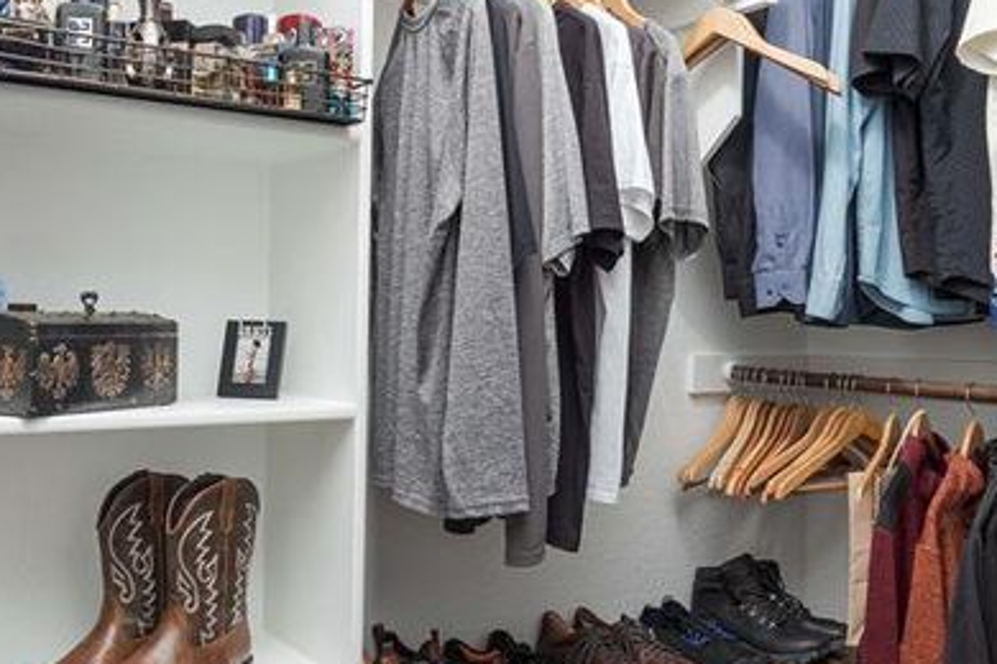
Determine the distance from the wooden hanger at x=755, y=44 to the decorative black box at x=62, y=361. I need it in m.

around 1.100 m

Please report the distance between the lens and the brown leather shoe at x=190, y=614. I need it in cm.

around 156.1 cm

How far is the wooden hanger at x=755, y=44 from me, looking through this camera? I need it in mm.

around 1842 mm

